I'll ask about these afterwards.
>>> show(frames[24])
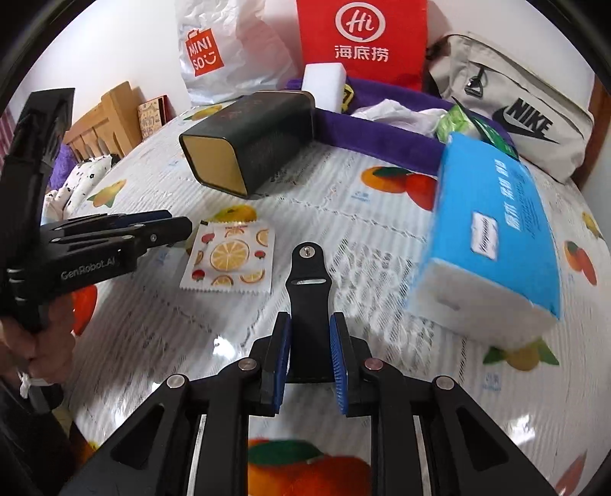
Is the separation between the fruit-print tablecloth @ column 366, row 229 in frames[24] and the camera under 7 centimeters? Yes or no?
no
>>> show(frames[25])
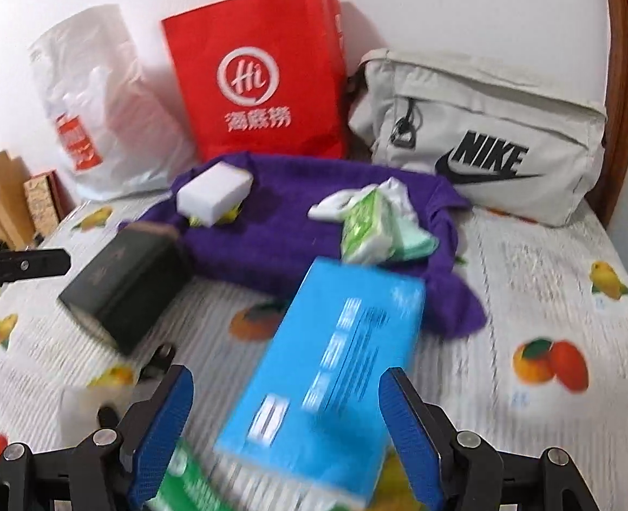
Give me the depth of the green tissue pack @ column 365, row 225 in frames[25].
Seen from the camera, the green tissue pack @ column 365, row 225 in frames[25] lies at a depth of 30 centimeters.
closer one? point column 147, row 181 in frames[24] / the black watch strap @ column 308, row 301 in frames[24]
From the camera's viewpoint, the closer of point column 147, row 181 in frames[24] and the black watch strap @ column 308, row 301 in frames[24] is the black watch strap @ column 308, row 301 in frames[24].
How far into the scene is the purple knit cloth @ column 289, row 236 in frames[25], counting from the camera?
The camera's distance to the purple knit cloth @ column 289, row 236 in frames[25] comes out to 36 centimeters.
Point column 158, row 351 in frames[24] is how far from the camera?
Relative to the camera, point column 158, row 351 in frames[24] sits at a depth of 12 centimeters.
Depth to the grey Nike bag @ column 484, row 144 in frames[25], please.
From the lens, the grey Nike bag @ column 484, row 144 in frames[25] is about 34 centimeters away.
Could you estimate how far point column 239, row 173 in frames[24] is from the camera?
The distance between the lens and point column 239, row 173 in frames[24] is 17 centimeters.
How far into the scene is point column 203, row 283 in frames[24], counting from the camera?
Point column 203, row 283 in frames[24] has a depth from the camera of 15 centimeters.
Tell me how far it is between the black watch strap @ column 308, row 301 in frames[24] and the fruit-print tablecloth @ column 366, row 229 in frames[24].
A string stretched from the black watch strap @ column 308, row 301 in frames[24] to the fruit-print tablecloth @ column 366, row 229 in frames[24] would measure 7 centimeters.
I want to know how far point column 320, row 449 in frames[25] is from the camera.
The camera sees point column 320, row 449 in frames[25] at a depth of 15 centimeters.
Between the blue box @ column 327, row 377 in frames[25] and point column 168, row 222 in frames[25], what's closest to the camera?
Of the blue box @ column 327, row 377 in frames[25] and point column 168, row 222 in frames[25], the one in front from the camera's view is the blue box @ column 327, row 377 in frames[25].
